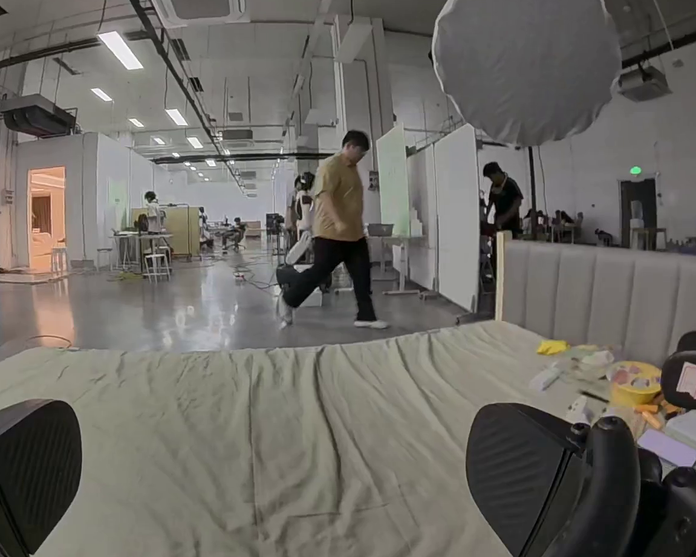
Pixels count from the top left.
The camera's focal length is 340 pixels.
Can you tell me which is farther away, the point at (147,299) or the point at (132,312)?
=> point at (147,299)
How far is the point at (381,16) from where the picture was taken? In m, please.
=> 5.35
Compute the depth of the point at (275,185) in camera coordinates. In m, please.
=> 7.24
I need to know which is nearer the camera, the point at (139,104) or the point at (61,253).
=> point at (61,253)
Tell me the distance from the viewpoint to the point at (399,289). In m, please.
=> 4.26
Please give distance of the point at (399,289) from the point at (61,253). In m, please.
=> 6.05
